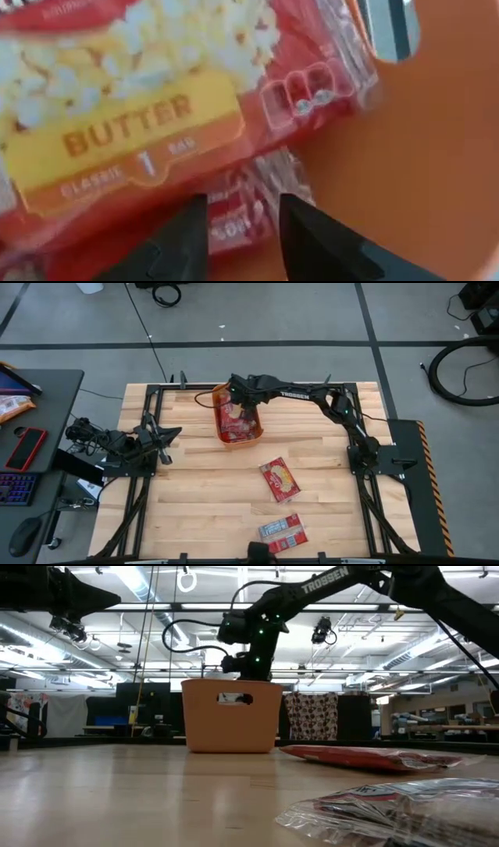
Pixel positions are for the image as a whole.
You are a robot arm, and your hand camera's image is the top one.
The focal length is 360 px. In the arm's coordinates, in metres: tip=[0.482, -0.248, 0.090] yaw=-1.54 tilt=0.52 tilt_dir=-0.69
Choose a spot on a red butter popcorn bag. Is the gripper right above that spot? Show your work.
Red butter popcorn bag: pixel (118, 77)
Going straight down, the gripper lands at: (246, 205)
Error right in the picture ≈ -0.039 m
Error up in the picture ≈ 0.036 m
Picture right, in the arm's axes = (cos(yaw), sin(yaw)) = (cos(-1.54), sin(-1.54)) = (0.031, -1.000)
Picture up, in the arm's axes = (-sin(yaw), cos(yaw)) = (1.000, 0.031)
Move = error right × picture right + error up × picture up = -0.039 × (0.031, -1.000) + 0.036 × (1.000, 0.031) = (0.035, 0.040) m
Goal = tip + move = (0.482, -0.248) + (0.035, 0.040) = (0.517, -0.208) m
Length of the move = √(0.035² + 0.040²) = 0.053 m
Lined up (within 0.02 m)? 0.053 ≥ 0.02, so no
